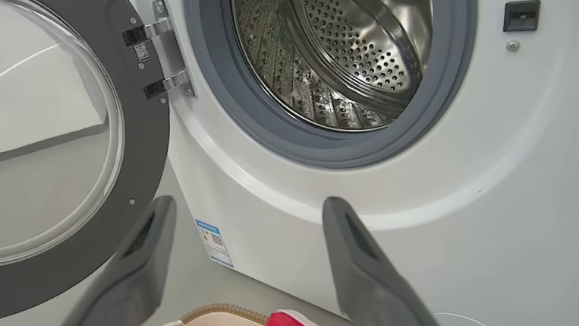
Next: the spot at x=498, y=318 or the spot at x=275, y=93, which is closer to the camera?
spot at x=498, y=318

If you measured straight from the spot at x=305, y=276 to the spot at x=275, y=93 with a ruler, what would you get (inches)?
10.8

Find the distance between the spot at x=97, y=131 and the camera. [inches]
16.8

Order the spot at x=305, y=276 and the spot at x=182, y=308 by distance to the camera: which is closest?
spot at x=305, y=276

